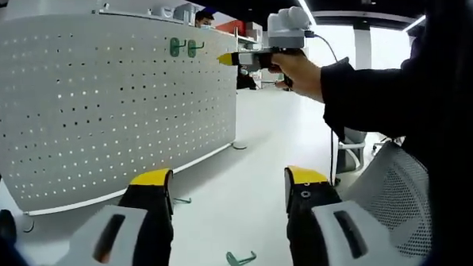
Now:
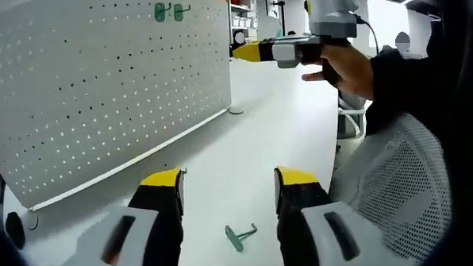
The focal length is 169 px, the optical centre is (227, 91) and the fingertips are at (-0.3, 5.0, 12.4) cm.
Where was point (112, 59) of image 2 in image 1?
[122, 91]
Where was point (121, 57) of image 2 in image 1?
[131, 90]
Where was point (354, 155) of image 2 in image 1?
[352, 187]
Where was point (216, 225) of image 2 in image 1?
[218, 252]
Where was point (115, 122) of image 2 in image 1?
[124, 149]
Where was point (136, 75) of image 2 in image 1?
[146, 106]
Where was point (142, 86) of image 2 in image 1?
[152, 118]
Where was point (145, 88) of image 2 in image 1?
[155, 120]
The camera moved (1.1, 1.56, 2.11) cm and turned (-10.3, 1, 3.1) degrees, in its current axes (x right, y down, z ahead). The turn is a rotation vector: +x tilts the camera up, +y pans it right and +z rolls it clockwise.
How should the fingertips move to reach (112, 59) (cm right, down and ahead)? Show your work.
Same point in image 1: (122, 91)
Lens distortion: too large to triangulate
Depth ≈ 25.4 cm
Right of the camera ≈ -21.1 cm
Down from the camera ≈ -5.7 cm
From the fingertips = (right, down, depth) - fingertips = (-21.1, -5.7, 25.4) - (-0.3, 5.0, 12.4) = (-20.8, -10.7, 13.0) cm
Would closing now pinch that exact spot? no
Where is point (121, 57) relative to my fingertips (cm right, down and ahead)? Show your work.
Same point in image 1: (131, 90)
Lens distortion: too large to triangulate
Depth ≈ 26.9 cm
Right of the camera ≈ -19.9 cm
Down from the camera ≈ -6.3 cm
From the fingertips = (right, down, depth) - fingertips = (-19.9, -6.3, 26.9) - (-0.3, 5.0, 12.4) = (-19.6, -11.3, 14.5) cm
Would closing now pinch that exact spot? no
